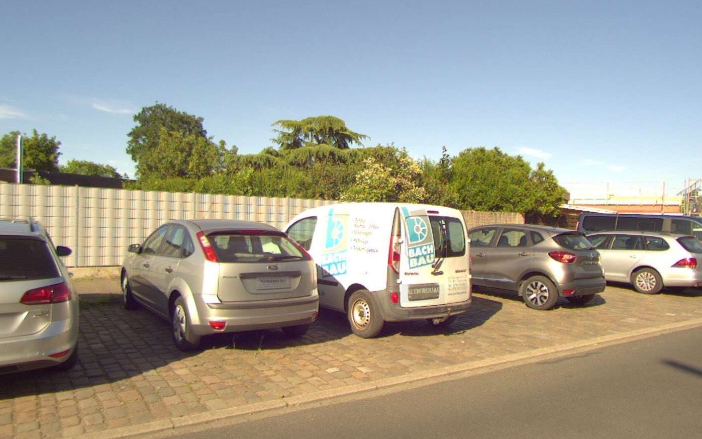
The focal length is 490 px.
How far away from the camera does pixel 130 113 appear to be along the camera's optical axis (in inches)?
2870

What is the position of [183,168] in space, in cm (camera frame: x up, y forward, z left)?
(212, 2073, 716)

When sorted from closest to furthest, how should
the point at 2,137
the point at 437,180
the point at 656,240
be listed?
the point at 656,240, the point at 437,180, the point at 2,137

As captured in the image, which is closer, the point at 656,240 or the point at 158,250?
the point at 158,250

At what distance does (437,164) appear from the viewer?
19.2m

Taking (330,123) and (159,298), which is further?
(330,123)

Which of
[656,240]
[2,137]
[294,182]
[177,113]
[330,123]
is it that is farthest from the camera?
[177,113]

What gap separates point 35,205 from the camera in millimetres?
9543

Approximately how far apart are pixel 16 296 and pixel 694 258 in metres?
13.6

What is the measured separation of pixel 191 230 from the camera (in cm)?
582

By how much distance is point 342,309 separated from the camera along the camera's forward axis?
7.15 metres

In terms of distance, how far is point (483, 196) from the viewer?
60.9 feet

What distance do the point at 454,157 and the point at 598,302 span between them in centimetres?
1029

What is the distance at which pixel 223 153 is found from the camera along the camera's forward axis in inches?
788

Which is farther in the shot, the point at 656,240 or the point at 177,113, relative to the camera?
the point at 177,113

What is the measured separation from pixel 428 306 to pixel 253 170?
491 inches

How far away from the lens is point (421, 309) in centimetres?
656

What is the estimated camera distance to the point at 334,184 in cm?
1723

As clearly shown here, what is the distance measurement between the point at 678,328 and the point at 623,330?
36.2 inches

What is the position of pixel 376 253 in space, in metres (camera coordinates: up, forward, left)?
(-0.43, 6.53, -0.32)

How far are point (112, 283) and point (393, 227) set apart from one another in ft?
19.1

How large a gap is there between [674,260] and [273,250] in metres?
10.7

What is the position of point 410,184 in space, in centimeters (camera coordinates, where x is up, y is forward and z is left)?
(111, 1651, -194)
